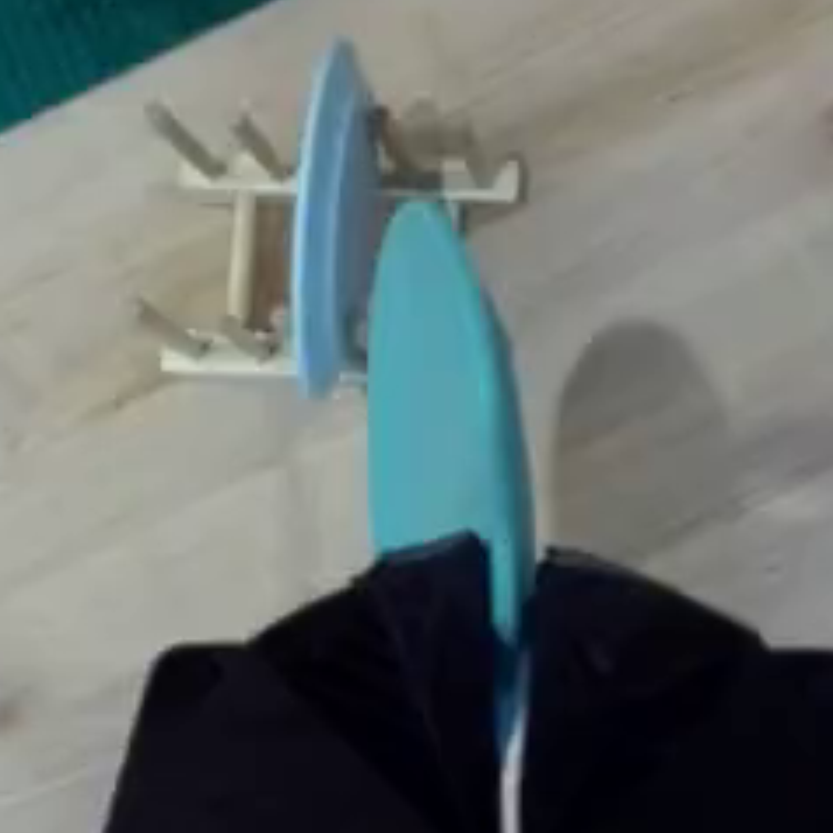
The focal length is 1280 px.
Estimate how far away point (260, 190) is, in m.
0.469
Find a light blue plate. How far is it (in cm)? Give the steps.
Pixel: (334, 201)
Edge pixels: (328, 394), (348, 48)
Span in pixels = sqrt((348 - 328)^2 + (394 - 48)^2) = 347 px
Actual span ≈ 10.4 cm
Depth = focal length * actual span / span in pixels = 1280 * 10.4 / 347 = 38.4 cm
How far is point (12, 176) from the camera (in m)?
0.503
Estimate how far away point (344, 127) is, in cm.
37.0
